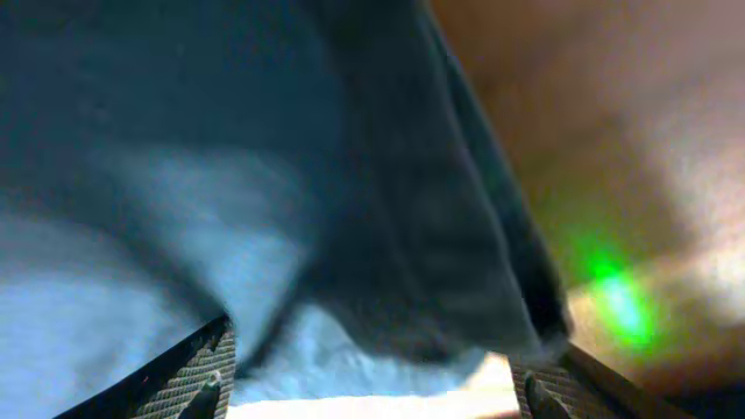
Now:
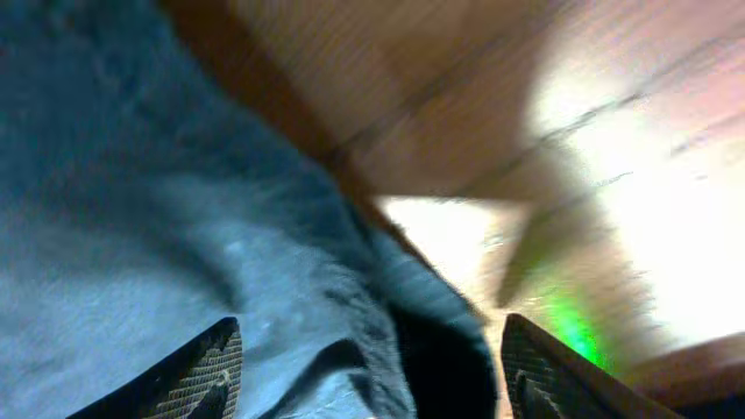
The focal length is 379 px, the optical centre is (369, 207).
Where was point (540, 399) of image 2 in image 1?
on the gripper
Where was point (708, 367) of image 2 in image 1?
out of view
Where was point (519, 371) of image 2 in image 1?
on the gripper
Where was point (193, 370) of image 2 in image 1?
on the gripper
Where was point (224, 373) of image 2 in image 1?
on the gripper
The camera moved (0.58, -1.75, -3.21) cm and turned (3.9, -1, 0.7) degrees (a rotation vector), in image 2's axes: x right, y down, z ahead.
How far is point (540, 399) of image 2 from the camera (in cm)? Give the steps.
In image 1: it moves with the camera, so can't triangulate
Depth by eye ≈ 7.9 cm
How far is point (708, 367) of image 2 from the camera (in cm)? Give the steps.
In image 1: out of view, so can't triangulate
Depth by eye ≈ 11.6 cm
